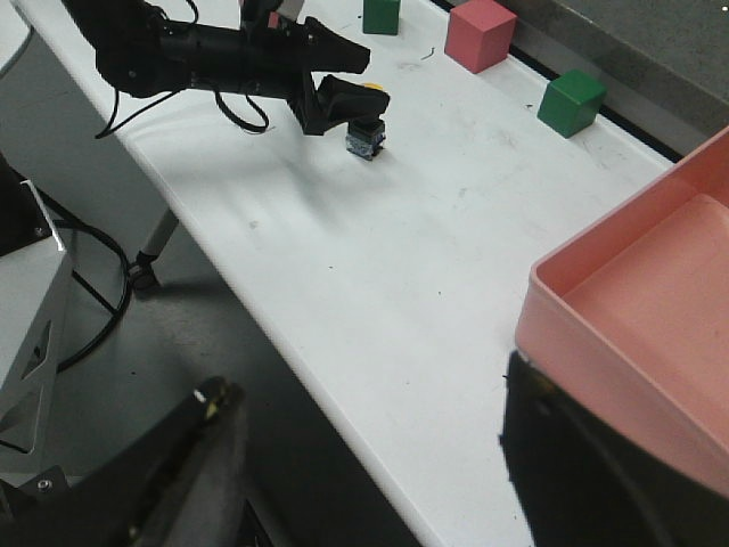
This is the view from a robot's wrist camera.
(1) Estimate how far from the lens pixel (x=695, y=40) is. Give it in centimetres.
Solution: It's roughly 61.4 centimetres from the lens.
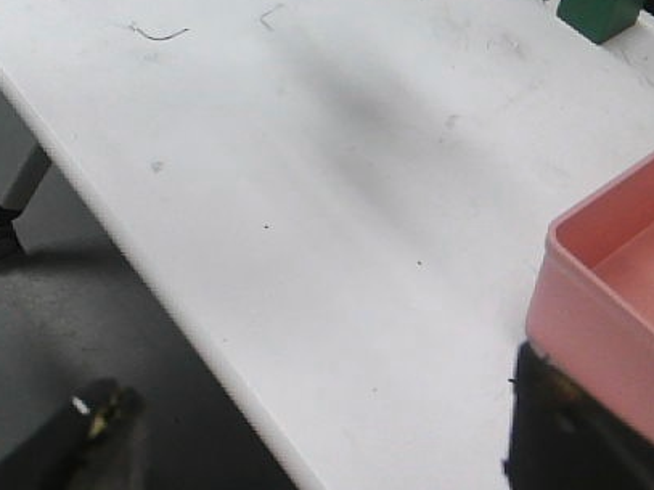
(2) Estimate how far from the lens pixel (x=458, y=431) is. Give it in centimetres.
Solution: It's roughly 46.3 centimetres from the lens.
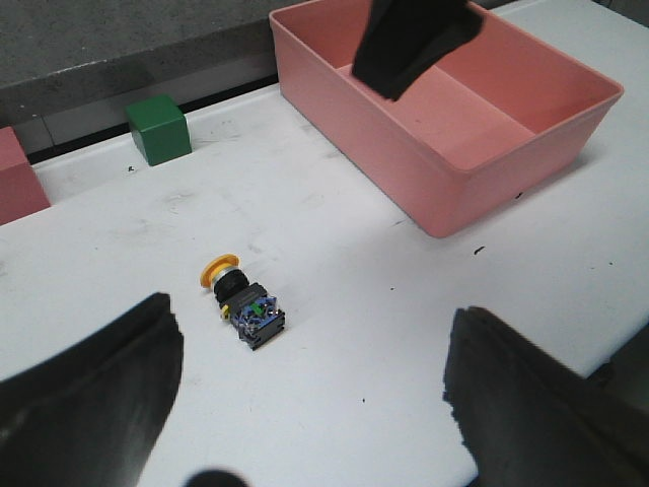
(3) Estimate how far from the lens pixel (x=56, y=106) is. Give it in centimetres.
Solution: It's roughly 49.8 centimetres from the lens.
